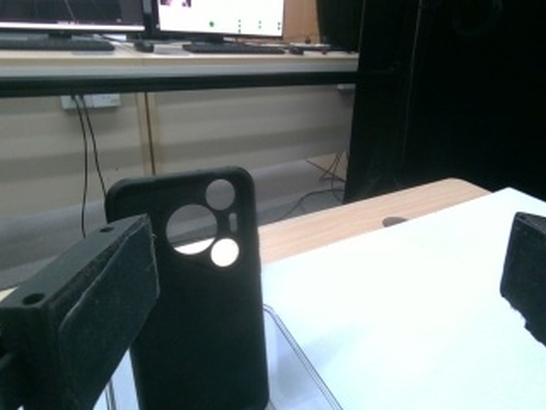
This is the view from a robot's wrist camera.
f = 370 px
Prompt: The phone case at (195, 291) — depth?
Response: 0.21 m

Prompt: How far into the scene is the spot at pixel (292, 28), counting from the camera?
Response: 2.00 m

Prompt: depth from camera for the spot at pixel (244, 166)
Response: 1.72 m

Prompt: Give the 3D distance separating the spot at pixel (357, 156) and the phone case at (195, 291).
Response: 1.38 m

Prompt: The spot at pixel (181, 222) is how far from the camera?
Response: 1.71 m

Prompt: What distance separates the spot at pixel (393, 173) from the camera?
Response: 1.61 m

Prompt: The spot at pixel (285, 65) or the spot at pixel (406, 195): which one is nearer the camera?
Response: the spot at pixel (406, 195)

Prompt: Would you say the spot at pixel (357, 156) sits under 1.2 m away from the camera?
Response: nope

